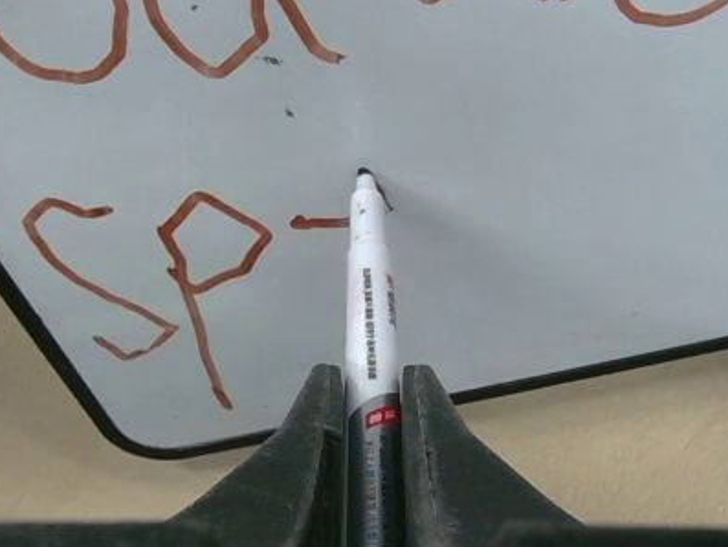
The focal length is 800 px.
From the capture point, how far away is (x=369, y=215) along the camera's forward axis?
18.1 cm

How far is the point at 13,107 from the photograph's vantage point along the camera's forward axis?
186 millimetres

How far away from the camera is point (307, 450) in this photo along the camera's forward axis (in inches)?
3.94

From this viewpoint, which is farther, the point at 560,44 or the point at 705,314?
the point at 705,314

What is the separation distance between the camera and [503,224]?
214 millimetres

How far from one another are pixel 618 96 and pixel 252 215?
96mm

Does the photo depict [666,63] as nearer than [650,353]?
Yes

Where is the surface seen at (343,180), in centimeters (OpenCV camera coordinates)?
(-0.5, -2.3, 20.3)

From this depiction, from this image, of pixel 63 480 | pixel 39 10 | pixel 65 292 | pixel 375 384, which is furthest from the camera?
pixel 63 480

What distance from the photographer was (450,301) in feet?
0.76

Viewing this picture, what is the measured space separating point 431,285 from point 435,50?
0.07m

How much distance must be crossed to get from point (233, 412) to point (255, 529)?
0.19m

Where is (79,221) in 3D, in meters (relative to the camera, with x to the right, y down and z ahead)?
(-0.073, -0.013, 0.208)

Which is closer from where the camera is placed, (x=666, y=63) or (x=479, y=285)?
(x=666, y=63)

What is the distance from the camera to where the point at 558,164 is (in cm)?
20.2

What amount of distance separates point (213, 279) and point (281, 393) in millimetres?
50

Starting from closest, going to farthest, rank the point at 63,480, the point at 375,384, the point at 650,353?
1. the point at 375,384
2. the point at 650,353
3. the point at 63,480

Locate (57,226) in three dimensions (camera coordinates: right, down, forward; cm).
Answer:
(-7.9, -1.2, 20.9)

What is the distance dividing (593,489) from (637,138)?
0.426 ft

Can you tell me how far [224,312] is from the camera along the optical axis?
0.23m

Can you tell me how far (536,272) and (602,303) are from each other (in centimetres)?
2.5

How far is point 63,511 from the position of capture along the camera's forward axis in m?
0.29

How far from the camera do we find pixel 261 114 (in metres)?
0.19
